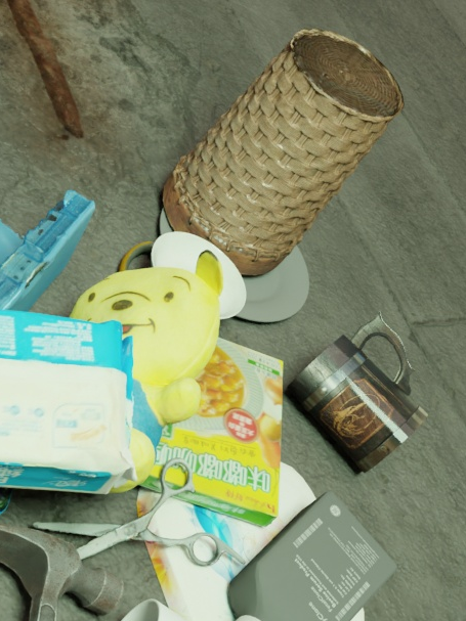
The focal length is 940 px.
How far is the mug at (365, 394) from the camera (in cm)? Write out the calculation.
Edges: (312, 423), (402, 342)
Physical size ~ 11.4 cm
Size in pixels = sqrt((402 - 312)**2 + (423 - 342)**2) = 121 px
Depth = focal length * physical size / size in pixels = 940 * 11.4 / 121 = 88.6 cm
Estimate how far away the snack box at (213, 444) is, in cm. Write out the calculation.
Edges: (259, 351), (207, 508)
Physical size ~ 14.2 cm
Size in pixels = sqrt((259 - 207)**2 + (508 - 351)**2) = 165 px
Depth = focal length * physical size / size in pixels = 940 * 14.2 / 165 = 80.9 cm
